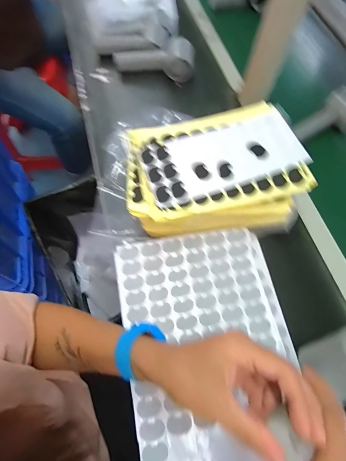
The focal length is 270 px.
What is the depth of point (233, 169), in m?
0.354
